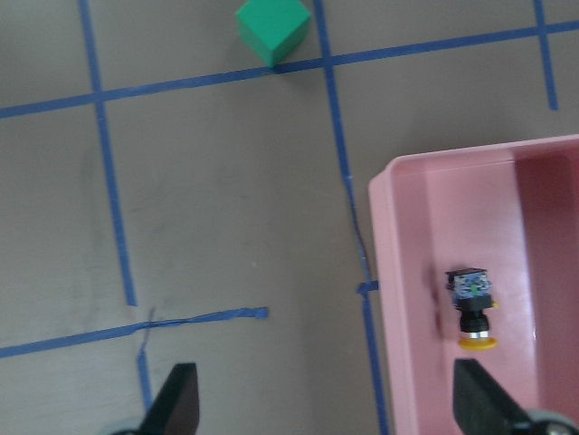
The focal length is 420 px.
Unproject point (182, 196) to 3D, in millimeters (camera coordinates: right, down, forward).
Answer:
(-111, -23, 429)

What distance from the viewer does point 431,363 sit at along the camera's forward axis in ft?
1.461

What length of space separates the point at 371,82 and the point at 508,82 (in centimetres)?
14.8

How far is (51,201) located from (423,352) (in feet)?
1.359

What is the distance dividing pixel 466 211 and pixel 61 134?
0.424 m

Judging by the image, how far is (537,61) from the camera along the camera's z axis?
1.462 ft

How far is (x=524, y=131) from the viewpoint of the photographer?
0.447 metres

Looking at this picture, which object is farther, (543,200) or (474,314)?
(543,200)

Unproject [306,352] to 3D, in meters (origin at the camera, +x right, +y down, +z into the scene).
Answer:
(0.016, 0.139, 0.440)

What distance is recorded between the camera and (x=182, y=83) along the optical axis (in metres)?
0.426

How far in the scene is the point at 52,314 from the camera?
425mm

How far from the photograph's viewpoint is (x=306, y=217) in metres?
0.437

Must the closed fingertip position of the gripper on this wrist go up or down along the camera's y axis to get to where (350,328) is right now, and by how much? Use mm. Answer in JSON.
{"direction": "down", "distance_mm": 57}

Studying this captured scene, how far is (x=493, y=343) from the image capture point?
16.13 inches

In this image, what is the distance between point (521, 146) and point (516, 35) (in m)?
0.173

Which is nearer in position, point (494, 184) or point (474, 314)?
point (474, 314)

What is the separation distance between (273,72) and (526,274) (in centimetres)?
34.2

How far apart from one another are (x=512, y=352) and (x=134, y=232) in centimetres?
41.8

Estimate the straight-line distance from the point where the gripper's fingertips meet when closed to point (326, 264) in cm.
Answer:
28.0

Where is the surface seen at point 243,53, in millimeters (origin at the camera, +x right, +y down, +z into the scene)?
(-48, -169, 428)

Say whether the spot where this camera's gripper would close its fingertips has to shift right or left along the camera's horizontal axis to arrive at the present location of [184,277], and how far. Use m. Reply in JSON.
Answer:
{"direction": "left", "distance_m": 0.122}

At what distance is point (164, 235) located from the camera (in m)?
0.429

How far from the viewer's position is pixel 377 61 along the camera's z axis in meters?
0.437

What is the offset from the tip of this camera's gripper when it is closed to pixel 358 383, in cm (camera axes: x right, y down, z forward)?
(6.0, 11.6, 28.4)
